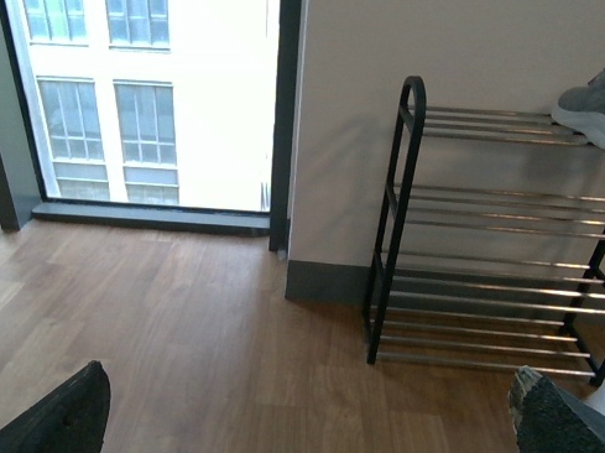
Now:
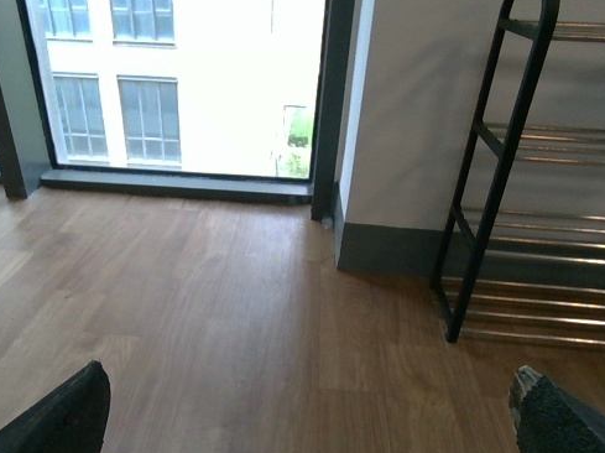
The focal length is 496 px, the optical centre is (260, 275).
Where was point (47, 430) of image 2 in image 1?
on the gripper
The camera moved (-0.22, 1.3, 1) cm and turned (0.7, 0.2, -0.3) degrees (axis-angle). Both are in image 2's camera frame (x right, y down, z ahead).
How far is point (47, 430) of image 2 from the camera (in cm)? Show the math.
In image 1: it moves with the camera, so can't triangulate
Depth by eye: about 7.7 cm
